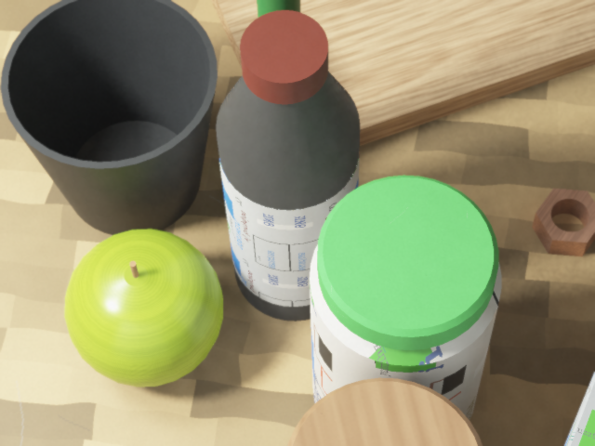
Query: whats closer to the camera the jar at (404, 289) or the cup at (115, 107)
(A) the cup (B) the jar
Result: B
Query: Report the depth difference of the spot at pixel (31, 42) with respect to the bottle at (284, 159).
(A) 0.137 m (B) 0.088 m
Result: B
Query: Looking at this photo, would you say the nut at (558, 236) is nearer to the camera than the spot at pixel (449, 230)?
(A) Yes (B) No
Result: B
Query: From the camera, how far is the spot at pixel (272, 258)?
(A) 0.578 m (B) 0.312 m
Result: A
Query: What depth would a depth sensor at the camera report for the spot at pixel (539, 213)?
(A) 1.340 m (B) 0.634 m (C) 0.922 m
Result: B
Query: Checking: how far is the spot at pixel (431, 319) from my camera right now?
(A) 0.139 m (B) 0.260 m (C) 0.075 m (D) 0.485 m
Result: D
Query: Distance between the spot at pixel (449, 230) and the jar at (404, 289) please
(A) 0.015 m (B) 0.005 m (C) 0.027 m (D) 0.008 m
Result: C
